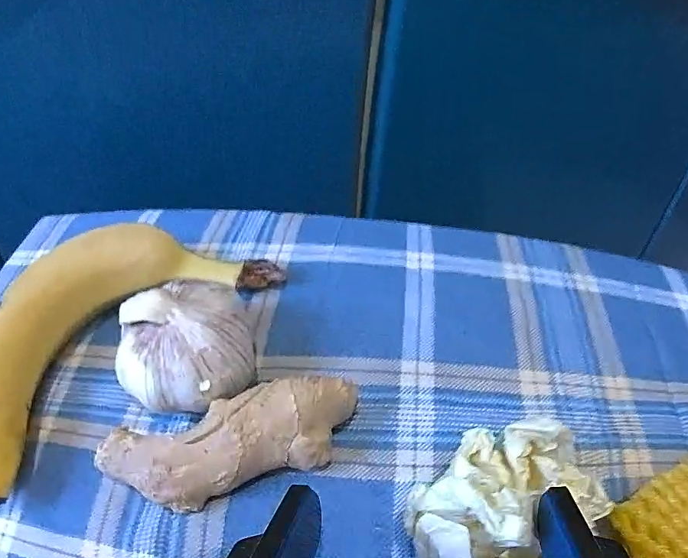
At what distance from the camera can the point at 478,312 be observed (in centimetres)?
20.3

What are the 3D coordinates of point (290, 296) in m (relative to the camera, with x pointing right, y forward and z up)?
(-0.024, 0.210, -0.007)

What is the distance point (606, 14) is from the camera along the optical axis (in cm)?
36.3

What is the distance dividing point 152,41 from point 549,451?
378mm

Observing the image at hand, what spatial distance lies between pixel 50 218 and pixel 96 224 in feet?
0.166

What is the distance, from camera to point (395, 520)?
137 millimetres

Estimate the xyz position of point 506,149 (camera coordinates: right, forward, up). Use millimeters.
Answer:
(164, 468, 143)

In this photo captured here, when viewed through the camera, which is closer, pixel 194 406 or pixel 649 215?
pixel 194 406

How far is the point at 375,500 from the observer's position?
142 mm

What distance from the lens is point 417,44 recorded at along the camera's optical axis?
37.1cm

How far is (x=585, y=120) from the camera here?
455mm

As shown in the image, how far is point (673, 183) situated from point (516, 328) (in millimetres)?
550

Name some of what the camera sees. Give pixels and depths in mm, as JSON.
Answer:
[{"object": "garlic bulb", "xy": [188, 348], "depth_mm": 152}, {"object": "ginger root", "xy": [230, 436], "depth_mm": 140}, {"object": "crumpled pale paper wad", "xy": [494, 524], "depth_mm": 99}, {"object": "banana", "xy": [39, 341], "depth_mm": 170}, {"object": "blue plaid tablecloth", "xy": [598, 341], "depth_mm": 192}]

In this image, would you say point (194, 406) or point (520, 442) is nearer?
point (520, 442)

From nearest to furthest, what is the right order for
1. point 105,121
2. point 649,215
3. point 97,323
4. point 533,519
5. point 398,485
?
1. point 533,519
2. point 398,485
3. point 97,323
4. point 105,121
5. point 649,215

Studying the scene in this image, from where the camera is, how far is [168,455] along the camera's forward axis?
13.6 cm

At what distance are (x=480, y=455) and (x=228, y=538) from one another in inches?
3.36

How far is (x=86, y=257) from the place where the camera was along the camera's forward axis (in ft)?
0.626
